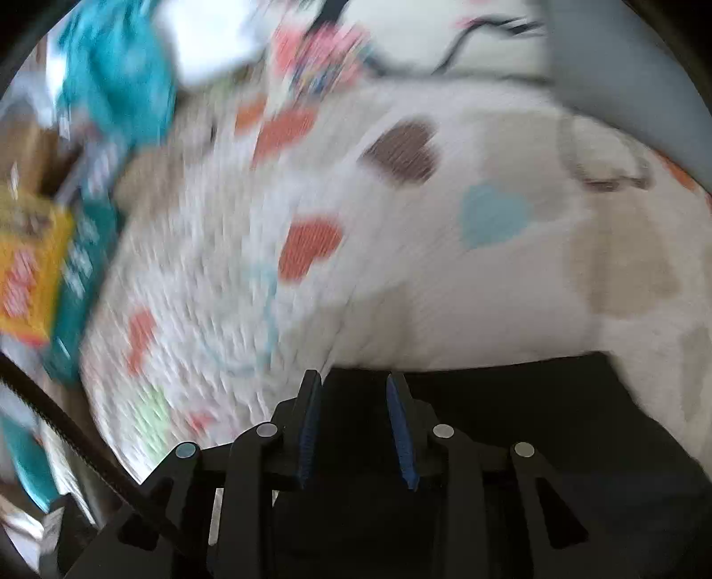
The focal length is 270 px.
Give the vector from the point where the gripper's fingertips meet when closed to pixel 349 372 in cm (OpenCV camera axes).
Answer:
(-0.2, 0.5, 4.1)

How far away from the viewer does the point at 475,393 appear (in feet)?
0.448

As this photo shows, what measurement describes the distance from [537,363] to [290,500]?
180 millimetres

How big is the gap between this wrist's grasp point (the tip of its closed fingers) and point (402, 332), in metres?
0.054

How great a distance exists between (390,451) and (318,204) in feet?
0.646

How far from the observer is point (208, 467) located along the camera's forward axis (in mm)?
62

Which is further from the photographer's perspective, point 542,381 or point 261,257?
point 261,257

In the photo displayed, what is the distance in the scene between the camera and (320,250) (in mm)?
209

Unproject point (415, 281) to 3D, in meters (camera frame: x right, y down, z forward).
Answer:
(0.042, -0.017, 0.175)

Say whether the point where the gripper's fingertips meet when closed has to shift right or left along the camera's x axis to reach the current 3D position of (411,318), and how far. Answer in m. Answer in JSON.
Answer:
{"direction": "right", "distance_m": 0.036}

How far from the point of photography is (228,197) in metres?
0.272

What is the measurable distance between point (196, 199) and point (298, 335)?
0.820ft

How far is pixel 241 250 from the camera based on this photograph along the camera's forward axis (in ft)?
0.793

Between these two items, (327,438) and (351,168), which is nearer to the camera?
(327,438)

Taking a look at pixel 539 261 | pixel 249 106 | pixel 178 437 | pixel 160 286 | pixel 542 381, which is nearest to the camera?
pixel 542 381

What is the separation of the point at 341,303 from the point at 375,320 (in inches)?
1.10

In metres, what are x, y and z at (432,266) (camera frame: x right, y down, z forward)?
(0.053, -0.027, 0.173)

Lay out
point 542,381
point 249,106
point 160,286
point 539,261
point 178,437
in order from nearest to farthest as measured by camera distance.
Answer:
1. point 542,381
2. point 539,261
3. point 178,437
4. point 160,286
5. point 249,106

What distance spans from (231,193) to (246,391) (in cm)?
21.7

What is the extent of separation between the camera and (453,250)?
6.69 inches

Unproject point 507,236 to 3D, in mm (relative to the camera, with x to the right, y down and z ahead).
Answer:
(104, -47, 157)

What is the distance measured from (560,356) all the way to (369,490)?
0.139 meters

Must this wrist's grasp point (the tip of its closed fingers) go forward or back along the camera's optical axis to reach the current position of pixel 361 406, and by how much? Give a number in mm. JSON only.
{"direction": "forward", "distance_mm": 30}

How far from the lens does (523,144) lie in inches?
6.40

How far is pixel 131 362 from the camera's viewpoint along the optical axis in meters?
0.261

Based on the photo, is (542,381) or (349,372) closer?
(542,381)

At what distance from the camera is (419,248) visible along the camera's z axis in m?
0.180
